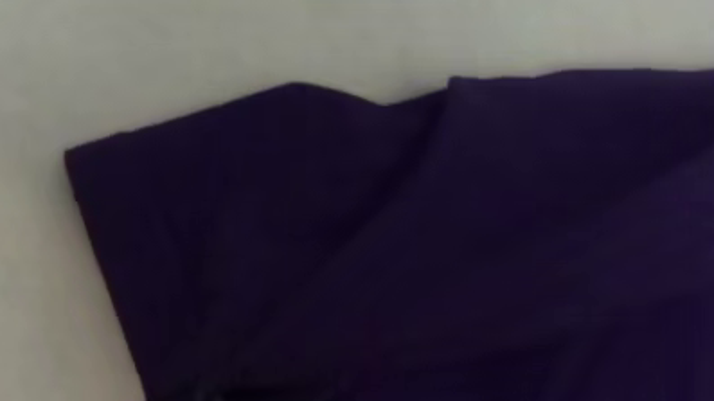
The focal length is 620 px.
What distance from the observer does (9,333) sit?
0.147 m

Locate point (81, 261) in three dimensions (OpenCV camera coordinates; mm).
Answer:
(-75, 17, 158)

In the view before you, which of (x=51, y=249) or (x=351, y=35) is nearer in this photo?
(x=51, y=249)

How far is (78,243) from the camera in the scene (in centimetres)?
15.8

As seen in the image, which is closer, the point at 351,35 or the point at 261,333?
the point at 261,333

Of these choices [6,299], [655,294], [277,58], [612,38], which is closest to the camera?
[6,299]

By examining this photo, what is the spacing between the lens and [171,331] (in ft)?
0.510

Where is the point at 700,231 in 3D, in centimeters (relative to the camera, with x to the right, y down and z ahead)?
(14.0, 1.0, 22.2)

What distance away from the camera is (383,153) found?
186 millimetres

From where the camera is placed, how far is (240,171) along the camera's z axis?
167 mm

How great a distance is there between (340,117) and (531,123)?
6.5 cm

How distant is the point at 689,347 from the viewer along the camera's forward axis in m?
0.223

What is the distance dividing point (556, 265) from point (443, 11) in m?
0.096

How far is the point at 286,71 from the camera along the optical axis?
0.190 metres

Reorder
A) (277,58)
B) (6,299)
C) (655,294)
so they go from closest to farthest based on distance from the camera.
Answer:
1. (6,299)
2. (277,58)
3. (655,294)

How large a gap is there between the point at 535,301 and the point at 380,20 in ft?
0.343

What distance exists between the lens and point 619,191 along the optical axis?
0.207 meters

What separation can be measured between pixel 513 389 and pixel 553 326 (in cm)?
2.4

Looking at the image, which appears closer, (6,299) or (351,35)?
(6,299)

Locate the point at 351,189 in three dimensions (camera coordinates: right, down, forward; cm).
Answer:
(-0.1, -0.3, 17.6)

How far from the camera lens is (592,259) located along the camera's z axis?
20.1 centimetres

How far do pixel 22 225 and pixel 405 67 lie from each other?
13.2 centimetres

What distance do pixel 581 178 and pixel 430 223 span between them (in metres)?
0.062
